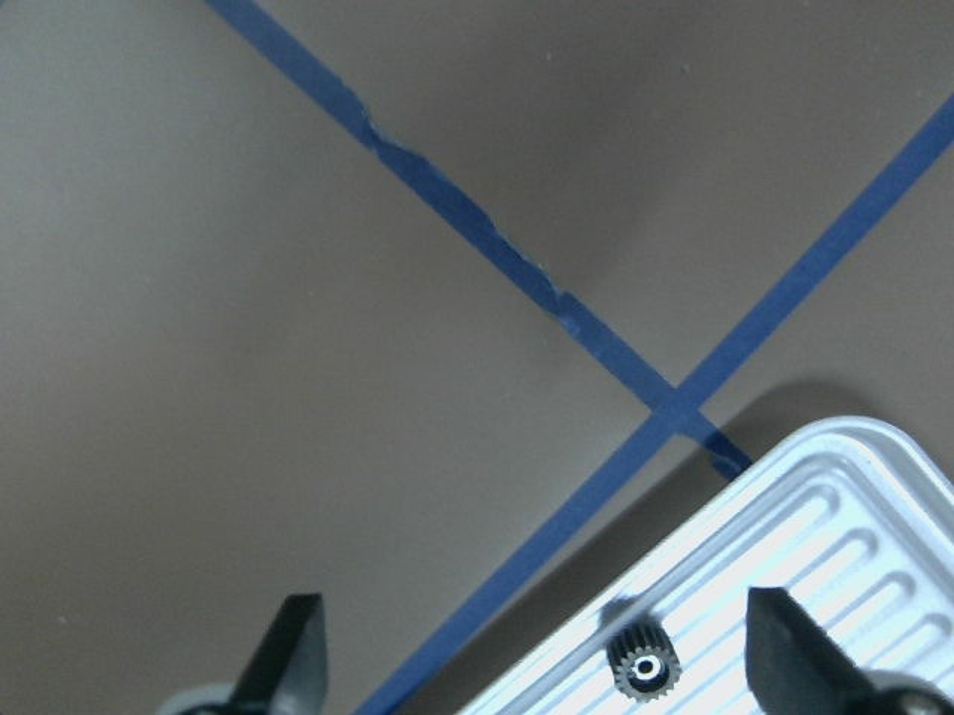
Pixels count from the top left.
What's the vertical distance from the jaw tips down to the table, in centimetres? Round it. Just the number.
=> 7
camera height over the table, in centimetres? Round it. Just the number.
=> 21
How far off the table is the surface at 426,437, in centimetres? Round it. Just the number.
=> 0
